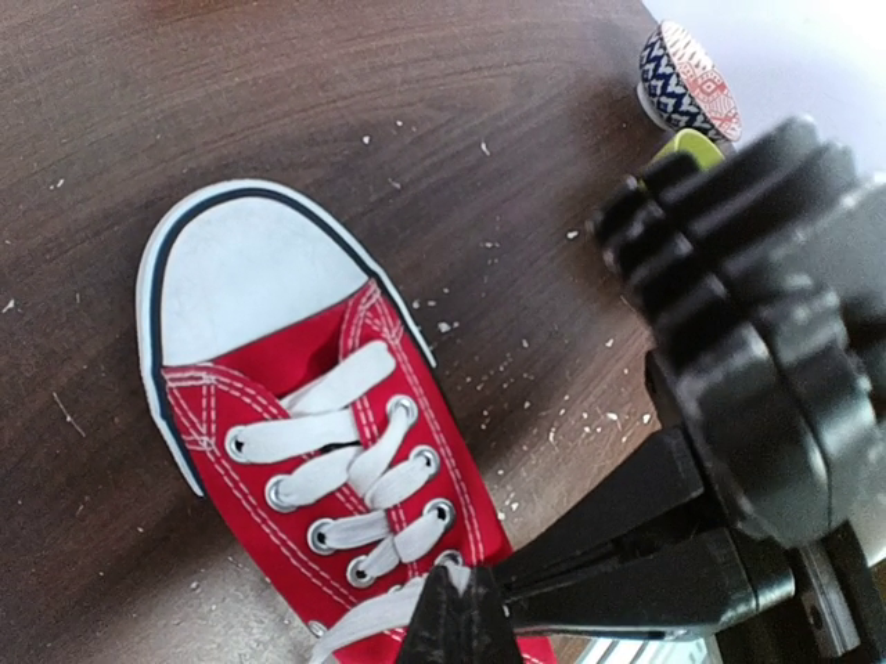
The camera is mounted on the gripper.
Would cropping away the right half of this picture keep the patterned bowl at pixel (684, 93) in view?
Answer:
No
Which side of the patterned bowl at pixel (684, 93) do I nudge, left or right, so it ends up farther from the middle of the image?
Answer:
Left
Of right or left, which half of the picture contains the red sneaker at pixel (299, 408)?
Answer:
Left
